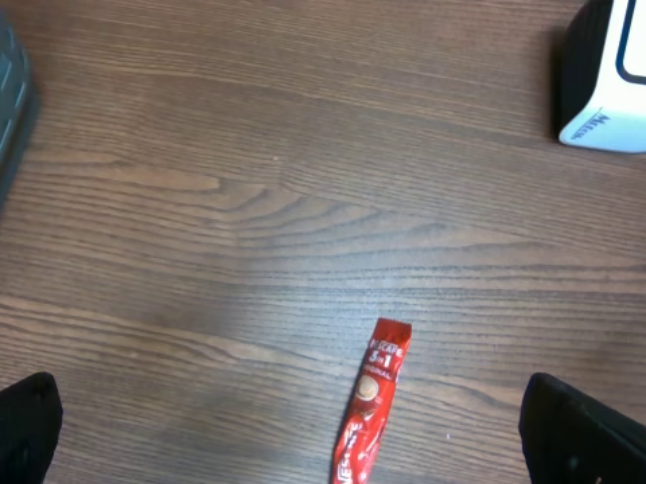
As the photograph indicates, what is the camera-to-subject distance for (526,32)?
0.425 metres

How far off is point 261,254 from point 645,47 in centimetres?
32.5

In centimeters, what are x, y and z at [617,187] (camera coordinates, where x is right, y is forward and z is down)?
(25.4, 40.0, -4.7)

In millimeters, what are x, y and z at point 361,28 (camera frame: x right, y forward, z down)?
(34, 401, -194)

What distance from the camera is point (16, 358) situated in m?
0.296

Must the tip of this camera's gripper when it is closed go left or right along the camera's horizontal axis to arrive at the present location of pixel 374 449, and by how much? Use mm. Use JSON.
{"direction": "right", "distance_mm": 46}

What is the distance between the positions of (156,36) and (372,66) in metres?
0.192

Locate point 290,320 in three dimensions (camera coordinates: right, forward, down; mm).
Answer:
(-26, 332, 60)

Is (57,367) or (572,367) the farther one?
(572,367)

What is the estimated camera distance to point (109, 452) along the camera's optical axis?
293 mm

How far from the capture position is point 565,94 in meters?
0.391

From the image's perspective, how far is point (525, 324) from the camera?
35.9cm

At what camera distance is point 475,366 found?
34.5 centimetres

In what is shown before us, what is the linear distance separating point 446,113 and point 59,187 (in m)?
0.330

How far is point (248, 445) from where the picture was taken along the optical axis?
308 mm

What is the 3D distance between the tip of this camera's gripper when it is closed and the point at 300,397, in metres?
0.240

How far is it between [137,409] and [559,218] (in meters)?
0.369

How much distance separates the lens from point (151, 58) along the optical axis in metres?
0.366

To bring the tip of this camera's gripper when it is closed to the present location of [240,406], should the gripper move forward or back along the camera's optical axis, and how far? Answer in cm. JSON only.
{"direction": "forward", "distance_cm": 21.8}

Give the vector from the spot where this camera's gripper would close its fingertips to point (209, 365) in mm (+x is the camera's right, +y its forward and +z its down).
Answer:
(-75, 221, 57)

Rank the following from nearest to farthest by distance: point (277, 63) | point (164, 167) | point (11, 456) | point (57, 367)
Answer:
point (11, 456), point (57, 367), point (164, 167), point (277, 63)

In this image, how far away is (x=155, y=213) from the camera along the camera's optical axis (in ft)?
1.100

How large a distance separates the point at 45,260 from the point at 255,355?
17.6 cm

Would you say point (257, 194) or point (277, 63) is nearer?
point (257, 194)

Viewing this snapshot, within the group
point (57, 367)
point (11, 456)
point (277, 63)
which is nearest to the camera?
point (11, 456)

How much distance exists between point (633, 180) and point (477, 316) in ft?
0.634

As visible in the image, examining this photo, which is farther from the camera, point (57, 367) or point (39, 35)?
point (39, 35)
